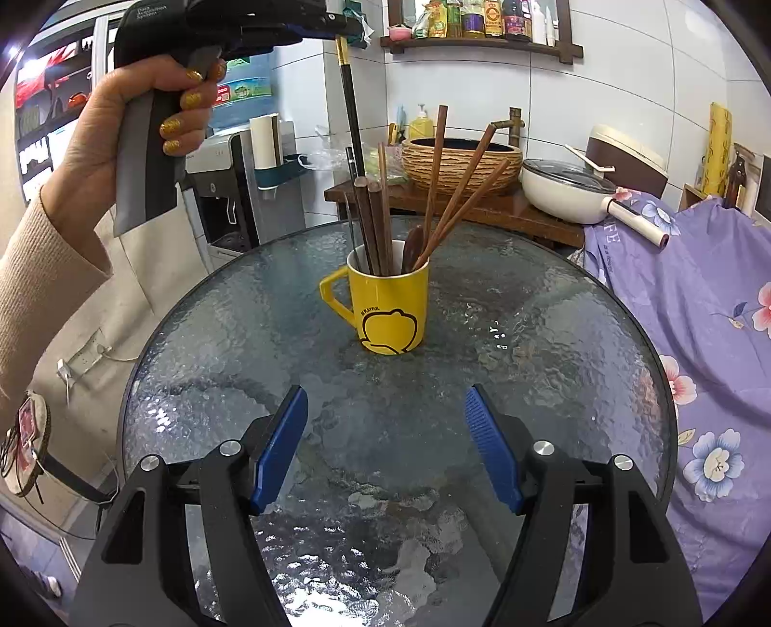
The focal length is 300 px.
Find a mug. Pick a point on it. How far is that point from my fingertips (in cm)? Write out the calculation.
Where the fingertips would meet: pixel (387, 392), depth ≈ 12.9 cm
Mug: pixel (386, 316), depth ≈ 30.3 cm
Forward = object depth − fingertip depth = 30.3 − 12.9 = 17.4 cm
Right of the fingertips ≈ 0.1 cm
Down from the fingertips ≈ -3.1 cm
Straight-line distance = √(forward² + right² + down²) = √(17.4² + 0.1² + (-3.1)²) = 17.7 cm
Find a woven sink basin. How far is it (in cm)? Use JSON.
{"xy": [416, 151], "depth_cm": 75.1}
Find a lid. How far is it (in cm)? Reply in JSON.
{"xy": [571, 175], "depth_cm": 60.2}
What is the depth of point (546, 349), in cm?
33.1
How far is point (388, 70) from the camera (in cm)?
95.1
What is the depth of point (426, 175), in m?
0.779
